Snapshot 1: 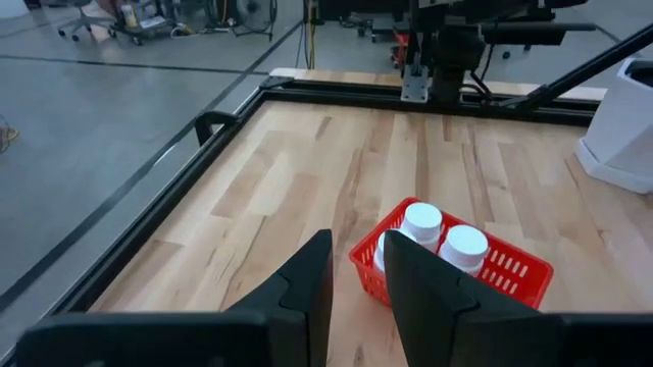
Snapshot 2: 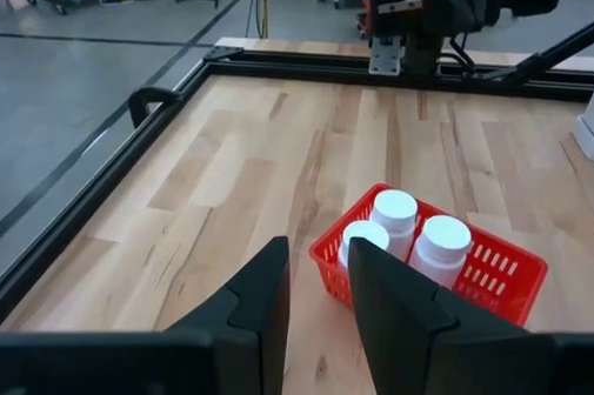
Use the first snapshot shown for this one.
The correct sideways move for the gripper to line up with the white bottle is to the right.
